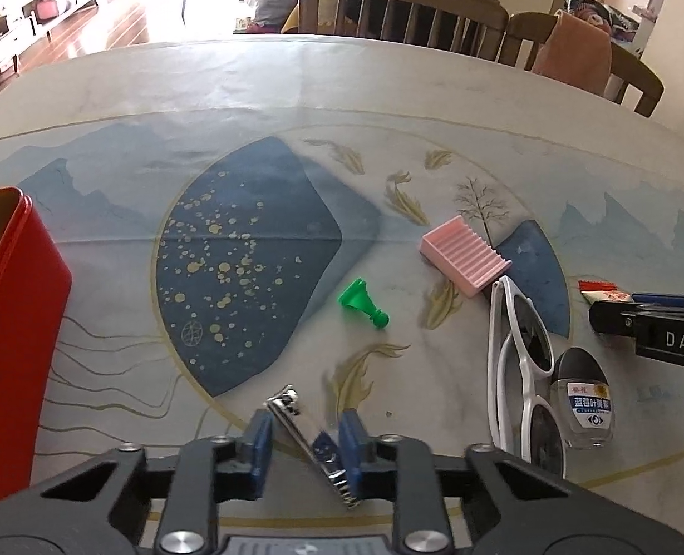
farther from viewpoint the point at x=284, y=35 vs the green pawn at x=363, y=303 = The point at x=284, y=35.
metal nail clipper in view = True.
the pink ridged block at x=466, y=253 depth value = 22.9 cm.
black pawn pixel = Black pawn not visible.
